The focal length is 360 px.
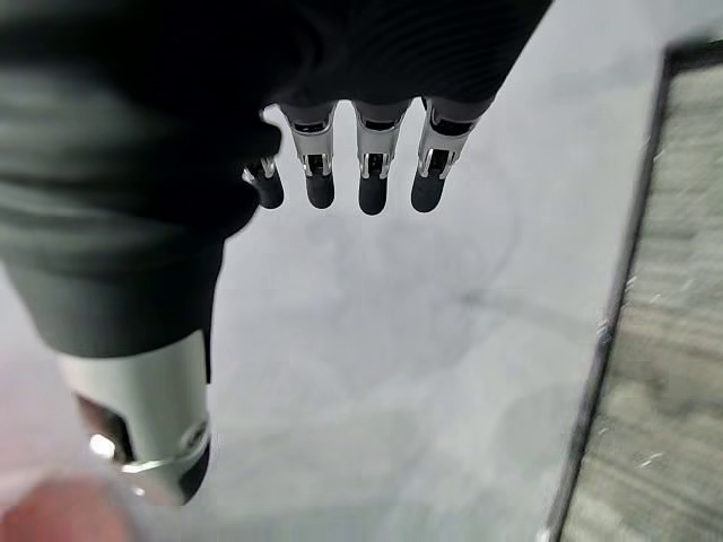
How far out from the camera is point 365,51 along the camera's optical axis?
6.6 cm

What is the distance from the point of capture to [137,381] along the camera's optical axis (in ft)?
0.220

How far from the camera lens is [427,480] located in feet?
1.391

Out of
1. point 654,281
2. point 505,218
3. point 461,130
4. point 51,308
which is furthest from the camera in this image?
point 654,281

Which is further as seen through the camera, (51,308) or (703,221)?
(703,221)

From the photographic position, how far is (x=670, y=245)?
0.550m

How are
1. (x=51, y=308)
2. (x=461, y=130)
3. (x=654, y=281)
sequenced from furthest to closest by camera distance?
(x=654, y=281) > (x=461, y=130) > (x=51, y=308)

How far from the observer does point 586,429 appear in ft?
1.970

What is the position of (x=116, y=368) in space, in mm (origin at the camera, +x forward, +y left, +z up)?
(65, 41, -14)

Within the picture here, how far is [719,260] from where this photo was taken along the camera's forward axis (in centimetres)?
50.7

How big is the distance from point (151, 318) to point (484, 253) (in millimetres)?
377

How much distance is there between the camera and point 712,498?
18.79 inches

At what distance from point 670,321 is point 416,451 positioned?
0.457 m

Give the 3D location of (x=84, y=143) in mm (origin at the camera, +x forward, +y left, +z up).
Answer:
(45, 32, 18)

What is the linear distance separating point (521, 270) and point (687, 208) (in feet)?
1.122

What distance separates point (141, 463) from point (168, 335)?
31mm

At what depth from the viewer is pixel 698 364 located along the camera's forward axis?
20.06 inches

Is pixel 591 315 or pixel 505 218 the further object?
pixel 591 315

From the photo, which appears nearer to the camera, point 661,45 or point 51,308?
point 51,308

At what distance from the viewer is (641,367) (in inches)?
22.01

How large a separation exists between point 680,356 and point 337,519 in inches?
21.64

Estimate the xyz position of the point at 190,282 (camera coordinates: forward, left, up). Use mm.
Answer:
(66, 28, 1)

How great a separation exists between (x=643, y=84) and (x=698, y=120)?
0.401ft
